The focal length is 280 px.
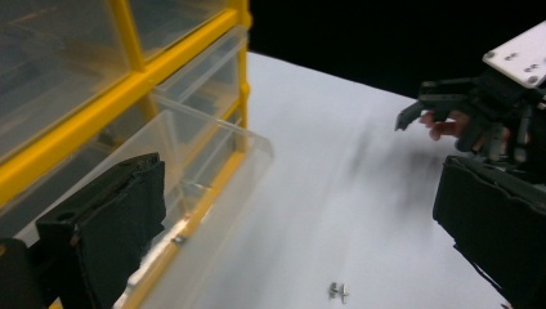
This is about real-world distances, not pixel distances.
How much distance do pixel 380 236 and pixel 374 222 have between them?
2.0 cm

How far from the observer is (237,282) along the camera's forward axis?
299mm

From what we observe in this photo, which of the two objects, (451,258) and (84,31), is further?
(451,258)

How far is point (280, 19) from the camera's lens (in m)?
0.681

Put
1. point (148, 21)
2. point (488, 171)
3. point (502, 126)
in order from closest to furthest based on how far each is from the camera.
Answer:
point (488, 171)
point (148, 21)
point (502, 126)

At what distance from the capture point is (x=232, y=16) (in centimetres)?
25.1

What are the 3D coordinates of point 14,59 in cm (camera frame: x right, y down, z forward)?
(-10.8, -4.0, 11.7)

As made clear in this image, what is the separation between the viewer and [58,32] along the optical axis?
12.8cm

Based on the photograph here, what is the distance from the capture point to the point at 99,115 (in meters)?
0.155

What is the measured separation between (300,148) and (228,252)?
19.5 centimetres

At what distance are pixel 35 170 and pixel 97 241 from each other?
4.00 inches

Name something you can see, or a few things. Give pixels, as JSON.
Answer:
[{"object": "clear drawer", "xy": [193, 174]}]

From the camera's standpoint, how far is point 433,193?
40.0 centimetres

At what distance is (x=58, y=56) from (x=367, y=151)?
40.8 centimetres

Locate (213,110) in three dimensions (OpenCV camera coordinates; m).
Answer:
(-0.057, -0.044, 0.275)

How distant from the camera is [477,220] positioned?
7.6cm

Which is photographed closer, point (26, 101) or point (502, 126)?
point (26, 101)

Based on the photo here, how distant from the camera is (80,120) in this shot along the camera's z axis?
14.8cm
